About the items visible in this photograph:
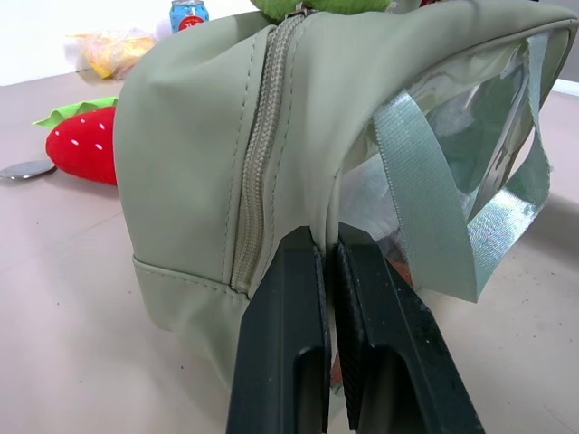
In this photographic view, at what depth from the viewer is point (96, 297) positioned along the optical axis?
203mm

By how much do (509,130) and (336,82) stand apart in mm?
126

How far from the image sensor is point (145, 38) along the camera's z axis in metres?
0.526

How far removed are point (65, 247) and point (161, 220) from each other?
15.2cm

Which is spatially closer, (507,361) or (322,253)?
(322,253)

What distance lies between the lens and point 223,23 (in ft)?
0.394

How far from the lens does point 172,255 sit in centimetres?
13.2

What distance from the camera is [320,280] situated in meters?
0.070

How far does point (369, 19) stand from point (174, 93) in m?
0.063

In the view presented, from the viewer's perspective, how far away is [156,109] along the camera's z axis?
0.113m

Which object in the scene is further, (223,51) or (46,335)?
(46,335)

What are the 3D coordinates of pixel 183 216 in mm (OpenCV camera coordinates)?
(-37, 0, 122)

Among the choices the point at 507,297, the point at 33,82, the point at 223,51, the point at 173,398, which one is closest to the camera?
the point at 223,51

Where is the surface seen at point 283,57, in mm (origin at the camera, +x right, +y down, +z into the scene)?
(-2, -45, 99)

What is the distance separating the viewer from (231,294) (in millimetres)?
130

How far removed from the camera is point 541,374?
0.178 metres

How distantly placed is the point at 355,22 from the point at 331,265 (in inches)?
2.82

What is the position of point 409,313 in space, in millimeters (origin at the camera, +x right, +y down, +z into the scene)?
(22, 18, 65)

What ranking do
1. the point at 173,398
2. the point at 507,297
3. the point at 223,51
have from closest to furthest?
the point at 223,51 < the point at 173,398 < the point at 507,297

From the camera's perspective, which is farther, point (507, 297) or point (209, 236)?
point (507, 297)

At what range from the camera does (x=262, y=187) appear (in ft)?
0.358

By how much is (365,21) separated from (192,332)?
13.2 cm

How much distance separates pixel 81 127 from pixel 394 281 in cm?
28.8
